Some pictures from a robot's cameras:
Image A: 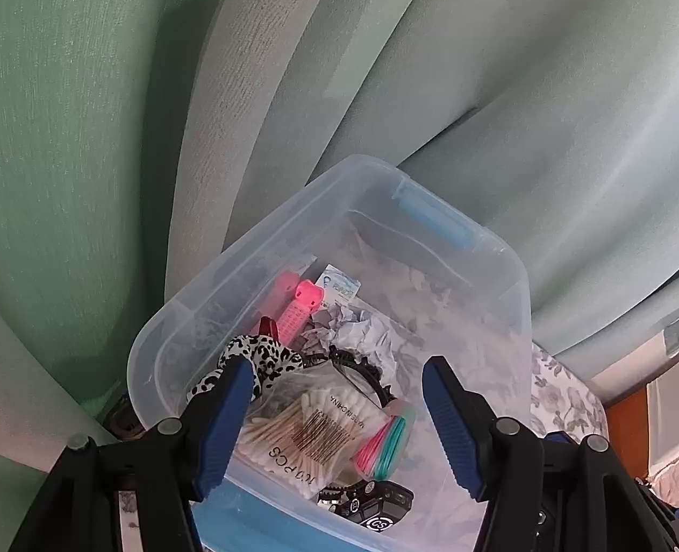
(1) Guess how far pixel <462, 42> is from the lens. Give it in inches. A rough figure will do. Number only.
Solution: 8
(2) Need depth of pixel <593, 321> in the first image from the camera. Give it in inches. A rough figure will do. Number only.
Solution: 14
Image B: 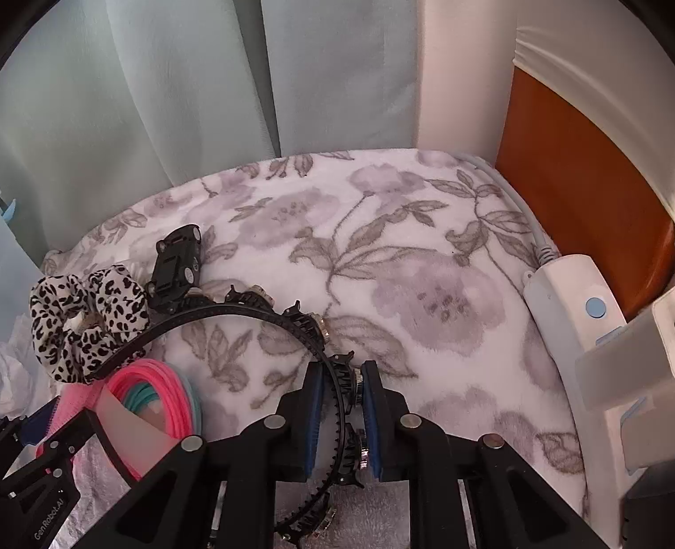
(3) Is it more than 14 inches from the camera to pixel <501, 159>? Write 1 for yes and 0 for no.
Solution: 0
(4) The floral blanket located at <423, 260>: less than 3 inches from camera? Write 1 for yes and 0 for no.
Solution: 0
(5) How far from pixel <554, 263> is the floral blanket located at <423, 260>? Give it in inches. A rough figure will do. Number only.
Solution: 3
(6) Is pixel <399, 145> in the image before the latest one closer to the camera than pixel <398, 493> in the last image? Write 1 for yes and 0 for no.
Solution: 0
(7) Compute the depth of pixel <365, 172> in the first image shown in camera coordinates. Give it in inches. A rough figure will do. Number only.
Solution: 11
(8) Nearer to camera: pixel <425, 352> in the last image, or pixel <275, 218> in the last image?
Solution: pixel <425, 352> in the last image
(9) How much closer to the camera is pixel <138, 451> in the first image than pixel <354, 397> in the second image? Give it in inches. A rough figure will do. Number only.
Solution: 2
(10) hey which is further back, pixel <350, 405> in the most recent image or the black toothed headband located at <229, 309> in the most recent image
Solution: black toothed headband located at <229, 309> in the most recent image
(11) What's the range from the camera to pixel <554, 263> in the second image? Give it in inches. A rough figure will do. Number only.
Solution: 4
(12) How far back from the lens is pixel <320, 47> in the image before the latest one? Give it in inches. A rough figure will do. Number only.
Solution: 7
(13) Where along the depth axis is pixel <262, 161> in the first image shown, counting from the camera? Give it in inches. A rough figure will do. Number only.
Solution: 9
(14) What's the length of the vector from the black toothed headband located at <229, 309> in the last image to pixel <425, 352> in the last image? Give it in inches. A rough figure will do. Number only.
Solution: 4
